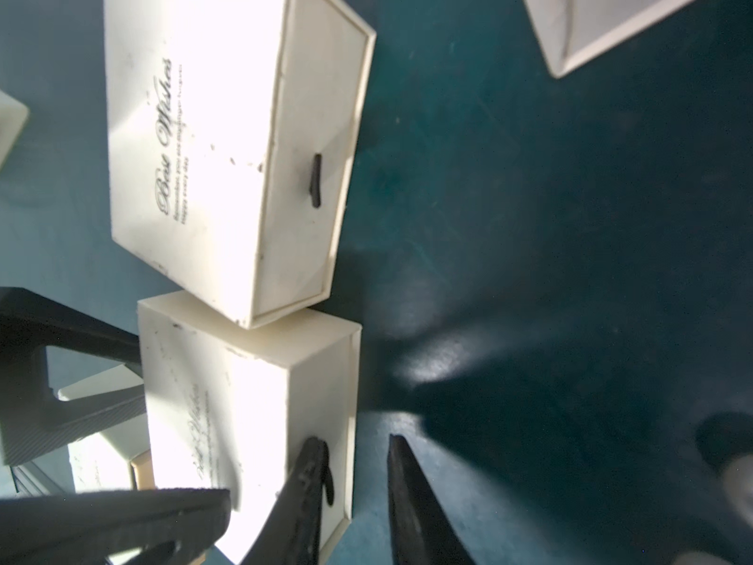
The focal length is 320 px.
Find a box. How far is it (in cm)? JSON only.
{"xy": [244, 391], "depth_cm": 9.0}
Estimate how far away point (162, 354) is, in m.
0.114
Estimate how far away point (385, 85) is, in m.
0.094
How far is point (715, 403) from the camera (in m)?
0.066
